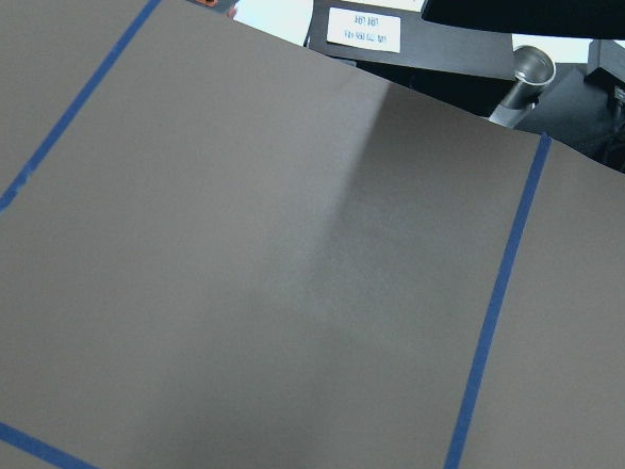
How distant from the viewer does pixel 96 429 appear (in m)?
0.348

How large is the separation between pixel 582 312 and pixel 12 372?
0.447m

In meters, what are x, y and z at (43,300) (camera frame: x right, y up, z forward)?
(-0.206, -0.050, 0.377)

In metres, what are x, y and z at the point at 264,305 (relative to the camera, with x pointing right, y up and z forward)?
(-0.038, -0.056, 0.389)

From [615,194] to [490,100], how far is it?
0.179m

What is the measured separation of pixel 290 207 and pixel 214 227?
0.216 feet

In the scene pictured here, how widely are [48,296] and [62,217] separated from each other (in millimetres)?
66

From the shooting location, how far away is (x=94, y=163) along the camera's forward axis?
422 mm

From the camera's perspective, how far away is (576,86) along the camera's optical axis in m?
0.562

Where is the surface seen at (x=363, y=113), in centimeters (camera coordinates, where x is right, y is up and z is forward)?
(4.8, 11.4, 46.2)

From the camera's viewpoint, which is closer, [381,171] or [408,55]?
[381,171]

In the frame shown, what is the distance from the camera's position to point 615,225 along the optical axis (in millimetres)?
439

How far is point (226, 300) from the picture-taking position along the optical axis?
388mm

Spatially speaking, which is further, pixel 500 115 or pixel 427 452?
pixel 500 115

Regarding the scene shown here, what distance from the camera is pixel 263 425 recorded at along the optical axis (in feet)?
1.171

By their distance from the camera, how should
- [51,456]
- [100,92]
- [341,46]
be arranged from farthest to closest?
[341,46]
[100,92]
[51,456]

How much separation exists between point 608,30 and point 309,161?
0.323 metres

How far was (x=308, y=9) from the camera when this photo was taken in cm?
63.9

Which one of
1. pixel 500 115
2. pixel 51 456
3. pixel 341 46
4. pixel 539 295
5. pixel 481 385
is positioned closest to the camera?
pixel 51 456

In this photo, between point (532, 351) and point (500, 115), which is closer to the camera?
point (532, 351)

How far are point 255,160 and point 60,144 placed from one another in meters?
0.168

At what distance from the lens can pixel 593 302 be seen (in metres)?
0.411

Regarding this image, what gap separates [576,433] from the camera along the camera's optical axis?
372 mm
